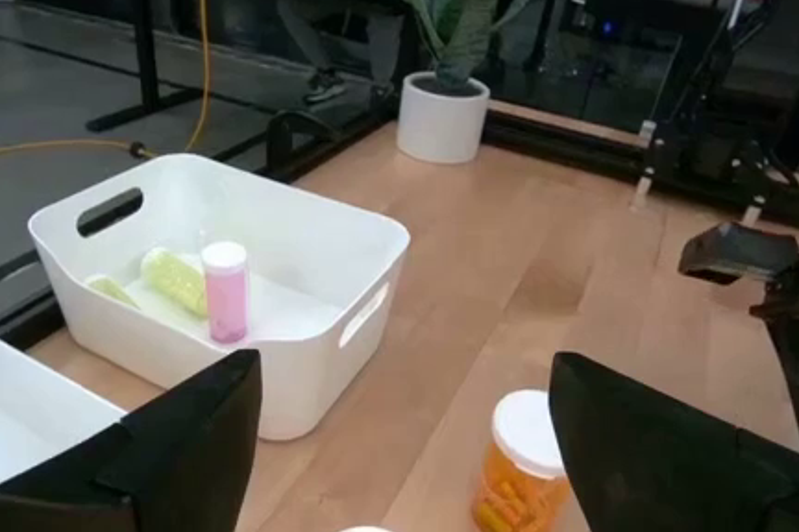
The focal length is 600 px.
**Question:** Scanning the image column by column from left to right, which do you reach first, the slim pinkish bottle seen at x=226, y=257 or the orange bottle seen at x=522, y=495?
**Answer:** the slim pinkish bottle

**Question:** Which way would a fan aimed from the orange bottle seen at x=522, y=495 at the slim pinkish bottle seen at x=226, y=257 push the air, right or left as seen by the camera?
**Answer:** left

**Question:** Discarding the one that sits higher in the picture, which of the white cap seen at x=522, y=422 or the slim pinkish bottle seen at x=226, y=257 is kept?
**Answer:** the white cap

**Question:** Scanning the photo from top to bottom, which of the slim pinkish bottle seen at x=226, y=257 or the white cap seen at x=522, y=422 would you reach last?
**Answer:** the white cap

